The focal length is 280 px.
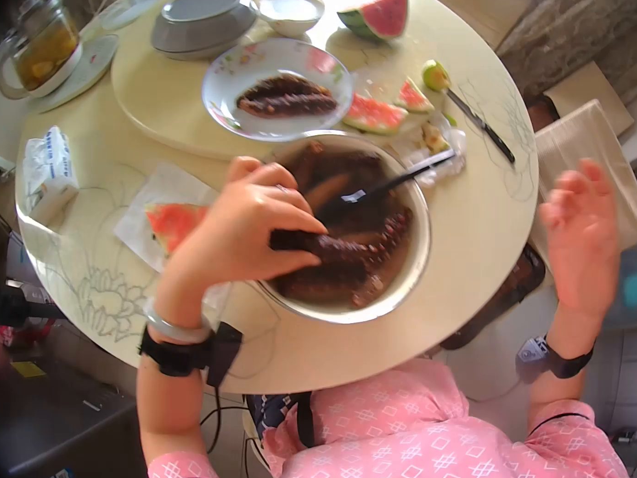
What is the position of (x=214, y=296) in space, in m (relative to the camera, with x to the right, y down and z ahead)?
(-0.124, 0.066, 0.312)

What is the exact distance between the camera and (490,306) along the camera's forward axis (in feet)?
2.191

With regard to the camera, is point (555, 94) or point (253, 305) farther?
point (555, 94)

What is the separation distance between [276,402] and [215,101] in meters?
0.464

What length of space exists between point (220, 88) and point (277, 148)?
0.450ft

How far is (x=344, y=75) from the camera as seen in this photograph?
0.346 metres

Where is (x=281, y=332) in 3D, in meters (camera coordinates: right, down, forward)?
(-0.045, 0.109, 0.318)

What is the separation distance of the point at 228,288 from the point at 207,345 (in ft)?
0.275

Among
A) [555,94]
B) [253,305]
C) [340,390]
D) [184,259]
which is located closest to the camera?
[184,259]

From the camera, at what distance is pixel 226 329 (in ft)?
0.867

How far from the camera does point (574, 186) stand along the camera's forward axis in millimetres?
145

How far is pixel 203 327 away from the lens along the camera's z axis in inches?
9.56

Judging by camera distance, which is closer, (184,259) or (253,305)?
(184,259)

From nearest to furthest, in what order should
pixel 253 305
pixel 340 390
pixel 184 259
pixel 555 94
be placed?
pixel 184 259 < pixel 253 305 < pixel 340 390 < pixel 555 94

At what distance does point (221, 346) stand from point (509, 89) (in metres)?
0.819

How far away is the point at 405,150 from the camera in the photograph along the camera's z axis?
411mm

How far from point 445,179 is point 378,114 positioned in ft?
0.502

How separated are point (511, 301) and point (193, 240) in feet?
2.813

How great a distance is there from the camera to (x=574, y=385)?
0.196 m

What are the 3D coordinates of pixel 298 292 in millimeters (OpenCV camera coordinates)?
(-20, 51, 266)

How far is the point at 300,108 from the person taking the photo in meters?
0.327

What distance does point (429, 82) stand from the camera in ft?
1.328
